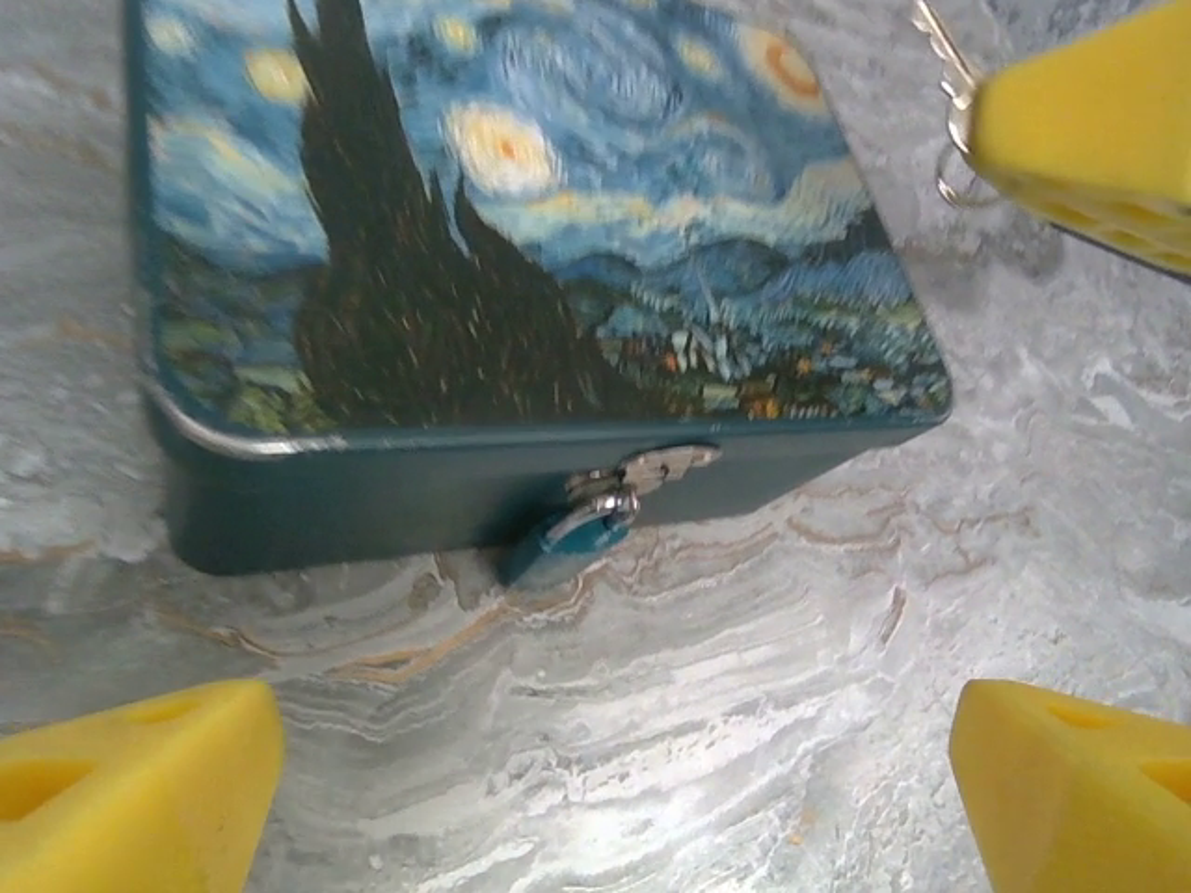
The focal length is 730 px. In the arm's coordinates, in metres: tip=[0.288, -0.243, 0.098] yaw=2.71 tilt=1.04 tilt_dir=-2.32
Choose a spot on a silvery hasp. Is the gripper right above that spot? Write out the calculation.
Silvery hasp: at (642, 469)
Spot straight below the gripper: (432, 774)
Gap right in the image ≈ 0.018 m
Gap up in the image ≈ 0.051 m
Image right, in the arm's axes = (cos(yaw), sin(yaw)) = (cos(2.71), sin(2.71)) = (-0.908, 0.418)
Image up, in the arm's axes = (-sin(yaw), cos(yaw)) = (-0.418, -0.908)
Move = gap right × image right + gap up × image up = 0.018 × (-0.908, 0.418) + 0.051 × (-0.418, -0.908) = (-0.038, -0.039) m
New position = tip + move = (0.288, -0.243) + (-0.038, -0.039) = (0.250, -0.282) m
Length of the move = √((-0.038)² + (-0.039)²) = 0.054 m
Lined up (within 0.02 m)? 0.054 ≥ 0.02, so no
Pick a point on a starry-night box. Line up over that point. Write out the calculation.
Starry-night box: at (523, 224)
Spot straight below the gripper: (432, 774)
Gap right in the image ≈ -0.016 m, after correcting for the viewing angle (in raw pixels, the point is right of the landing spot)
Gap up in the image ≈ 0.086 m
Image right, in the arm's axes = (cos(yaw), sin(yaw)) = (cos(2.71), sin(2.71)) = (-0.908, 0.418)
Image up, in the arm's axes = (-sin(yaw), cos(yaw)) = (-0.418, -0.908)
Move = gap right × image right + gap up × image up = -0.016 × (-0.908, 0.418) + 0.086 × (-0.418, -0.908) = (-0.021, -0.085) m
New position = tip + move = (0.288, -0.243) + (-0.021, -0.085) = (0.267, -0.328) m
Length of the move = √((-0.021)² + (-0.085)²) = 0.088 m
Lined up before moving (within 0.02 m)? 0.088 ≥ 0.02, so no
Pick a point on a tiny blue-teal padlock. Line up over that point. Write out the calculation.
Tiny blue-teal padlock: at (568, 542)
Spot straight below the gripper: (432, 774)
Gap right in the image ≈ 0.019 m
Gap up in the image ≈ 0.048 m
Image right, in the arm's axes = (cos(yaw), sin(yaw)) = (cos(2.71), sin(2.71)) = (-0.908, 0.418)
Image up, in the arm's axes = (-sin(yaw), cos(yaw)) = (-0.418, -0.908)
Move = gap right × image right + gap up × image up = 0.019 × (-0.908, 0.418) + 0.048 × (-0.418, -0.908) = (-0.037, -0.036) m
New position = tip + move = (0.288, -0.243) + (-0.037, -0.036) = (0.251, -0.279) m
Length of the move = √((-0.037)² + (-0.036)²) = 0.052 m
Lined up before moving (within 0.02 m)? 0.052 ≥ 0.02, so no
